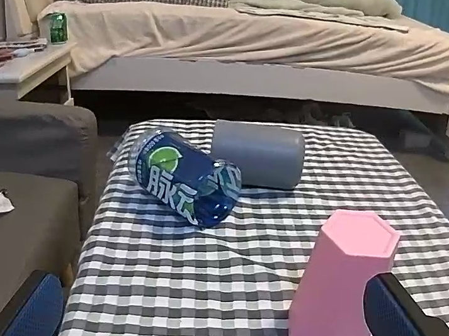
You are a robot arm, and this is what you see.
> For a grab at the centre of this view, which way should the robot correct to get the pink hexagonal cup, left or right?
right
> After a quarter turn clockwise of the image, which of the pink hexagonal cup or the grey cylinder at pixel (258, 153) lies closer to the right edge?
the grey cylinder
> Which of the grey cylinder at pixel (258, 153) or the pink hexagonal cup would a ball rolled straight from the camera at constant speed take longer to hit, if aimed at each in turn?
the grey cylinder
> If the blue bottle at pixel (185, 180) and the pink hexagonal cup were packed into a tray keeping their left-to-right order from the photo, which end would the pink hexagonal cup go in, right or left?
right
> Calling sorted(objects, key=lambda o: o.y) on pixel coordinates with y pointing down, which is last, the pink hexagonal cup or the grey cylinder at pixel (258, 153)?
the pink hexagonal cup
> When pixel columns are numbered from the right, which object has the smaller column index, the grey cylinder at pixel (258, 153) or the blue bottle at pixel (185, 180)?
the grey cylinder
